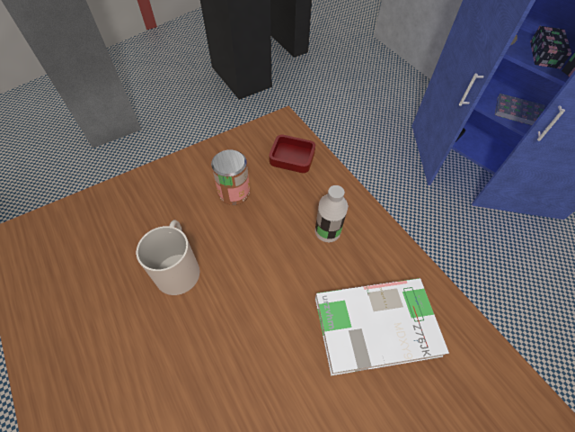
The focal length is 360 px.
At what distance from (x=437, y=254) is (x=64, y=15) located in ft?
6.011

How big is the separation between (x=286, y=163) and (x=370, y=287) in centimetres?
35.7

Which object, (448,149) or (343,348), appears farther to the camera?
(448,149)

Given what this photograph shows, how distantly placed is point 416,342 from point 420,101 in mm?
1871

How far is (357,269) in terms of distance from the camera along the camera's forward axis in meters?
0.742

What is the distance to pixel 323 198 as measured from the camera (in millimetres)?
700

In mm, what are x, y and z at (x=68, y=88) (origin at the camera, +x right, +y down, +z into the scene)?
(-988, -574, 1623)

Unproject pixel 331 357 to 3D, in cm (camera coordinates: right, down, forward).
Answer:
(7.7, 24.4, 62.0)

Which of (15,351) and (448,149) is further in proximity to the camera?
(448,149)

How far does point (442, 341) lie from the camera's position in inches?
25.11

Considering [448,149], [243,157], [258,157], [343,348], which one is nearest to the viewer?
[343,348]

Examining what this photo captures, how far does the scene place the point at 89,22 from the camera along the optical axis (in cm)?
148.0

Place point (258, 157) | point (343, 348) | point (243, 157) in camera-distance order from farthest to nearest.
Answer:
1. point (258, 157)
2. point (243, 157)
3. point (343, 348)

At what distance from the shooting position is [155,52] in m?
2.387

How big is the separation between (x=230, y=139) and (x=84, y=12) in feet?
3.416

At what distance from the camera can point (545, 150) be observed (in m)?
1.400

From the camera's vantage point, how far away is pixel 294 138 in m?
0.909

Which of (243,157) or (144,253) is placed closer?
(144,253)

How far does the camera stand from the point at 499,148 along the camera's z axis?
193.8cm

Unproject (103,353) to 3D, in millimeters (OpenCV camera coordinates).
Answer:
(-329, 246, 644)

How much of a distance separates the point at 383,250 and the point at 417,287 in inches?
4.27

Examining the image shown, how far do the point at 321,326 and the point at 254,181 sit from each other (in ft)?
1.227

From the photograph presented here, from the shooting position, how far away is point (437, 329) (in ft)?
2.129
